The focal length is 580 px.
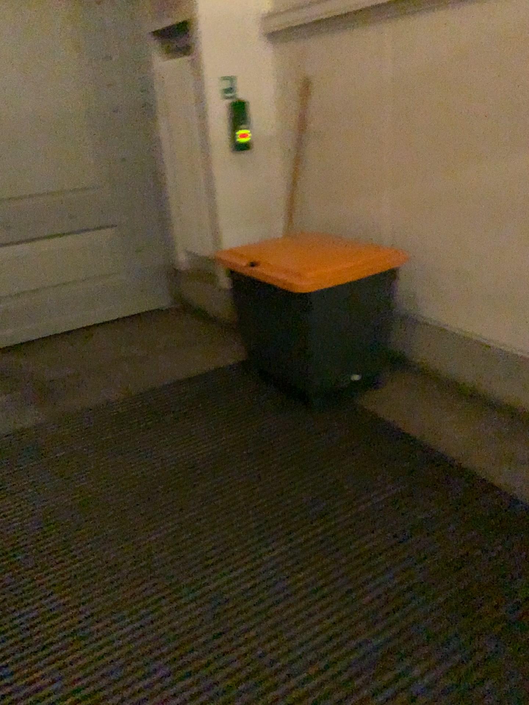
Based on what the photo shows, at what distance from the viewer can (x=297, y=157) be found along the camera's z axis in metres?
3.63

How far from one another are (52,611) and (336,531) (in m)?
0.93

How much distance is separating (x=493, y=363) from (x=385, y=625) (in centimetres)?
145

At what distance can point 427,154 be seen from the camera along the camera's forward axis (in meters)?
2.68

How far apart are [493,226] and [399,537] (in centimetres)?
137

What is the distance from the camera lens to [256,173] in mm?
3555

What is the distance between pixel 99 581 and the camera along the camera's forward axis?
6.04ft

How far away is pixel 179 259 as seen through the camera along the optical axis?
4.23 m

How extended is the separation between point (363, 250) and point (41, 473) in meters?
1.70

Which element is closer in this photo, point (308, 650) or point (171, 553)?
point (308, 650)

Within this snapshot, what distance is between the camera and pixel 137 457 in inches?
98.0

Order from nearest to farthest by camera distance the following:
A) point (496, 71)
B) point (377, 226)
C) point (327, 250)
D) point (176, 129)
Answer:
point (496, 71)
point (327, 250)
point (377, 226)
point (176, 129)

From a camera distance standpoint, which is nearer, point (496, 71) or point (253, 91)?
point (496, 71)

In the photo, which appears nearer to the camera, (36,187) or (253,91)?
(253,91)

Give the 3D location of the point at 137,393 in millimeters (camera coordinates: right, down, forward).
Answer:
(-655, 256, 3027)

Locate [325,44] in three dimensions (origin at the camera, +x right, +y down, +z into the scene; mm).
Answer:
(333, -1621, 3125)

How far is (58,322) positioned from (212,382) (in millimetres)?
1438

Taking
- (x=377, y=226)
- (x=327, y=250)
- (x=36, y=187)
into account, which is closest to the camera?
(x=327, y=250)

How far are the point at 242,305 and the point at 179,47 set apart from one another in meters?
1.80

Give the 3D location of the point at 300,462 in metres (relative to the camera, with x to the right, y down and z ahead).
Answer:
(0.15, 0.48, 2.37)

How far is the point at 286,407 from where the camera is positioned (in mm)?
2787

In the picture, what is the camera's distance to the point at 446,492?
212cm

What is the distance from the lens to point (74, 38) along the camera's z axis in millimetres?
3496
